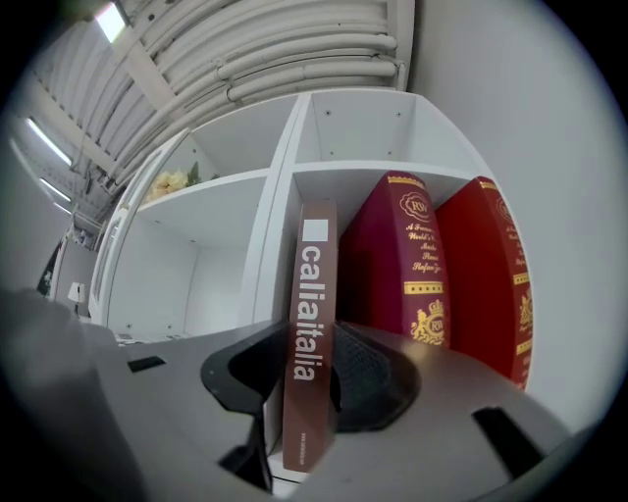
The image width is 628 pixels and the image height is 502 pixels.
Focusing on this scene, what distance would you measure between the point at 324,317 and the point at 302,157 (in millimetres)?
202

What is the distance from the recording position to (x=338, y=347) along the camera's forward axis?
3.59 inches

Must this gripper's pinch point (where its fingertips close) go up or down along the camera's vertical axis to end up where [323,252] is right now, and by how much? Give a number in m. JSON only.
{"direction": "up", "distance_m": 0.050}

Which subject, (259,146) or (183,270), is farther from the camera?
(259,146)

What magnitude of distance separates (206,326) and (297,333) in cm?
41.8

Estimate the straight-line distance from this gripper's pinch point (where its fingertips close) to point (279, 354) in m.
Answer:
0.032

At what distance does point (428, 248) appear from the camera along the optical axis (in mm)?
96

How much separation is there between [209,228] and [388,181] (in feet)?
1.159

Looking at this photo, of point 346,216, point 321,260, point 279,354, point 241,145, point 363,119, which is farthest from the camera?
point 241,145

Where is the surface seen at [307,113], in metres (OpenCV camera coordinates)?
(-0.013, -0.258, 0.223)

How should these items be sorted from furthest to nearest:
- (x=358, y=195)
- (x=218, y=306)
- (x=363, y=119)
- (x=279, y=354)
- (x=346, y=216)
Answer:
1. (x=218, y=306)
2. (x=363, y=119)
3. (x=346, y=216)
4. (x=358, y=195)
5. (x=279, y=354)

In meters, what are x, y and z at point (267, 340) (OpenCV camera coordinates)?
(-0.026, 0.050, 0.071)

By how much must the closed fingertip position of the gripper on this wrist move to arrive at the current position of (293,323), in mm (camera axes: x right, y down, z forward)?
(-9, 3, -2)

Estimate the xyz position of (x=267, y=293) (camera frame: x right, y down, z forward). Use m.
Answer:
(-0.037, 0.035, 0.111)

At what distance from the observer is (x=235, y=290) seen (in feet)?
1.200

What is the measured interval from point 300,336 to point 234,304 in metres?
0.335

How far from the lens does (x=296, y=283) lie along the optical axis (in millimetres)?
116

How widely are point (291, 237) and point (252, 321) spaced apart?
84mm

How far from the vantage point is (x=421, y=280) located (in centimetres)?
8.8

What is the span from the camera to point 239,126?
0.343 meters

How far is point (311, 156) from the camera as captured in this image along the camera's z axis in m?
0.248

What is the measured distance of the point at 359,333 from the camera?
7.3 centimetres

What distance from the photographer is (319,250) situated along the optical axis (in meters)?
0.118

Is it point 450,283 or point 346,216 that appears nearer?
point 450,283

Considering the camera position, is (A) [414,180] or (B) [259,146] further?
(B) [259,146]

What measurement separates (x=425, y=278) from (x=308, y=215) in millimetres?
102

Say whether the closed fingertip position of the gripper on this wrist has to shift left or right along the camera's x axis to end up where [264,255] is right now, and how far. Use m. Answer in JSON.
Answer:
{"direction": "left", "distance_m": 0.036}
